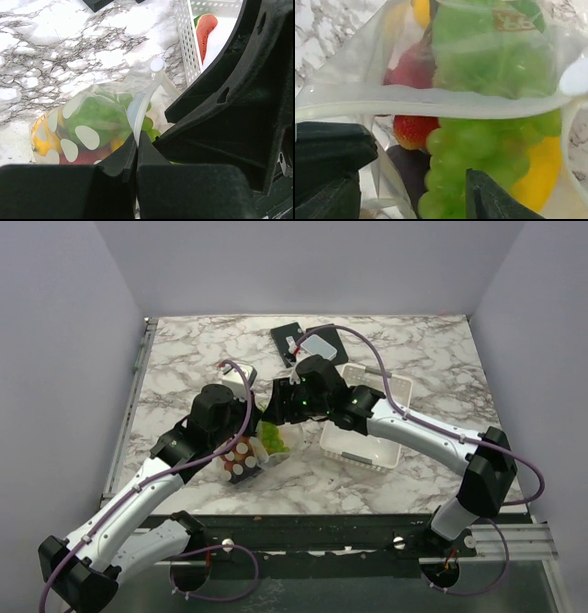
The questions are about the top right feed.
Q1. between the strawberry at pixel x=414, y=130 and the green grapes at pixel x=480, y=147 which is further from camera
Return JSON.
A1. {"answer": "strawberry"}

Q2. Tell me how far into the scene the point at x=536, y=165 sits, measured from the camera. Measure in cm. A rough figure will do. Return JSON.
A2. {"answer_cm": 22}

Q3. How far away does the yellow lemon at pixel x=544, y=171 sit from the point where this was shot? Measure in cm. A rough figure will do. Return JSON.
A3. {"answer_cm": 22}

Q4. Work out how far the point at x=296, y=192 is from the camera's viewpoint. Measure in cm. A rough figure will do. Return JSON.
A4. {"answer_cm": 14}

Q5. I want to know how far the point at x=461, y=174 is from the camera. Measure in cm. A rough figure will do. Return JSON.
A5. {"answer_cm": 20}

